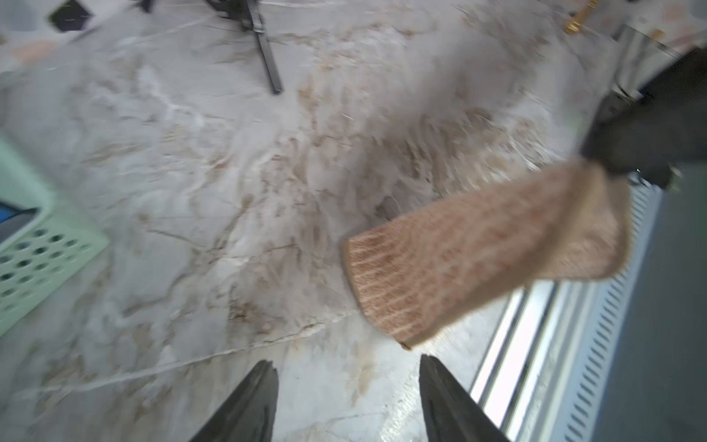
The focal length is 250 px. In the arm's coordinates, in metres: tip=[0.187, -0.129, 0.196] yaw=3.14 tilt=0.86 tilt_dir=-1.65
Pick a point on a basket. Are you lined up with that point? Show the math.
Basket: at (60, 232)
Where the gripper would land if it went straight down: (334, 348)
Offset right in the image ≈ -0.250 m
Offset up in the image ≈ 0.093 m
Image right, in the arm's axes = (cos(yaw), sin(yaw)) = (cos(3.14), sin(3.14)) = (-1.000, 0.002)
Image up, in the arm's axes = (-sin(yaw), cos(yaw)) = (-0.002, -1.000)
Move = offset right × image right + offset up × image up = -0.250 × (-1.000, 0.002) + 0.093 × (-0.002, -1.000) = (0.250, -0.093) m
New position = tip + move = (0.187, -0.129) + (0.250, -0.093) = (0.437, -0.222) m
Distance to move = √(0.250² + (-0.093)²) = 0.267 m
Lined up (within 0.02 m)? 0.267 ≥ 0.02, so no
